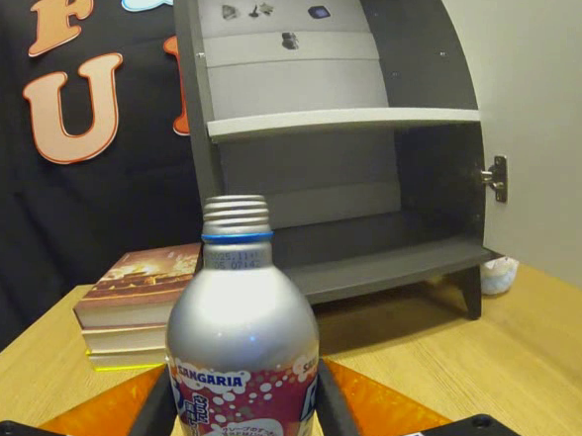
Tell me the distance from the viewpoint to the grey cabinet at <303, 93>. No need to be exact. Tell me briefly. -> About 0.58 metres.
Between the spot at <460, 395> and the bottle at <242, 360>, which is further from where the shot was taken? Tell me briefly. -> The spot at <460, 395> is further away.
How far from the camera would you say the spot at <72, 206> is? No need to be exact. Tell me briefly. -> Approximately 0.71 metres.
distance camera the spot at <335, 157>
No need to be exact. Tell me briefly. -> I'd say 0.60 metres.
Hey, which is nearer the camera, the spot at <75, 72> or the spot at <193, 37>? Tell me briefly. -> Going with the spot at <193, 37>.
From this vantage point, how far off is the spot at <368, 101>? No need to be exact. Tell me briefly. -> About 0.61 metres.
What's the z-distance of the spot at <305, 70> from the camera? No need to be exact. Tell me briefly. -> Its depth is about 0.57 metres.
